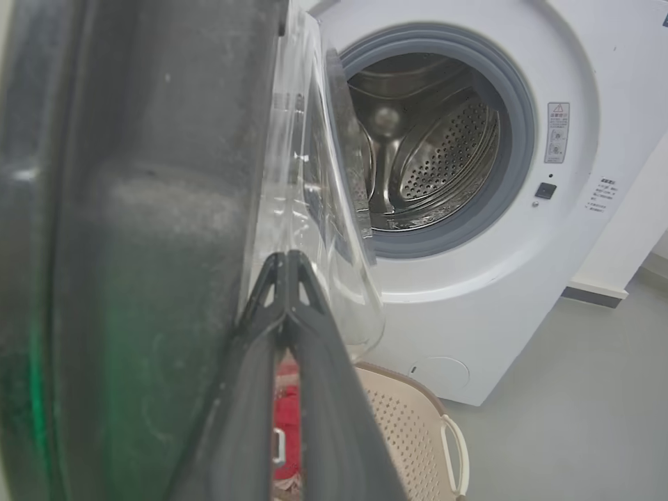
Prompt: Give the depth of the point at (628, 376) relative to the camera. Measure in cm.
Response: 98.5 centimetres.

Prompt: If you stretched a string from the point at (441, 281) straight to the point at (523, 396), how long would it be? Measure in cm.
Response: Estimated: 44.1 centimetres.

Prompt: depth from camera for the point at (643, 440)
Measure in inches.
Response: Its depth is about 31.7 inches.

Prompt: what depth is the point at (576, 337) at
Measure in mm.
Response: Roughly 1091 millimetres.

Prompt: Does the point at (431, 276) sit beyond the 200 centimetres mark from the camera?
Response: no

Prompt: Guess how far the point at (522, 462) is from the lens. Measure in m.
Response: Approximately 0.689 metres.

